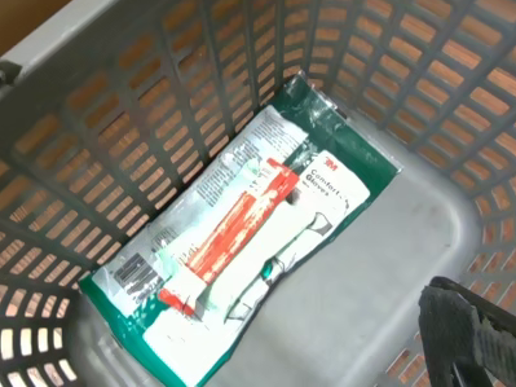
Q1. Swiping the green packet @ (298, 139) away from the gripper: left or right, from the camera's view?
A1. Right

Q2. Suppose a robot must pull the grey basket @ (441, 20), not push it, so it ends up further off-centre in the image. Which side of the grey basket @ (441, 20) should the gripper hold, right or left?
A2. Right

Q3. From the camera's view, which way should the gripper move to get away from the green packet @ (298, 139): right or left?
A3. Left

